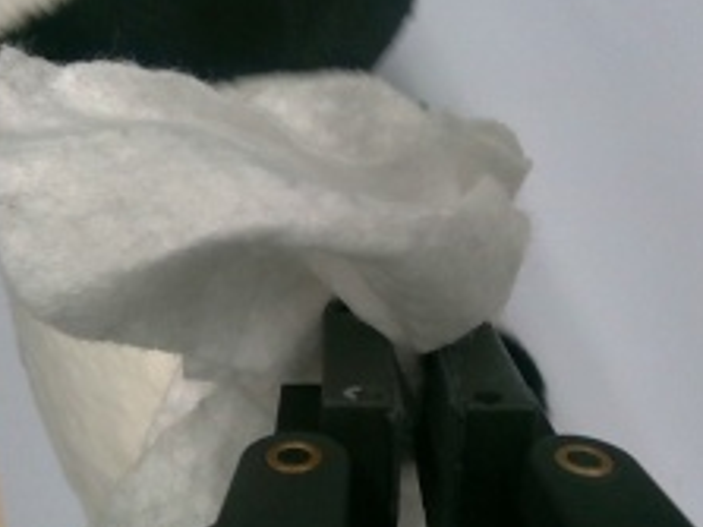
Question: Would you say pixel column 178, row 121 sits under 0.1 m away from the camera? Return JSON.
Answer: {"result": true}

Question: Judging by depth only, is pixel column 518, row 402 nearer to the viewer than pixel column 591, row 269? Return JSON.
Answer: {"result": true}

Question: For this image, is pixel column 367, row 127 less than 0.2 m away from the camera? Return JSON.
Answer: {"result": true}

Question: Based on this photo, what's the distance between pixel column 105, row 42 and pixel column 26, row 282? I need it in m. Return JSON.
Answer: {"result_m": 0.075}

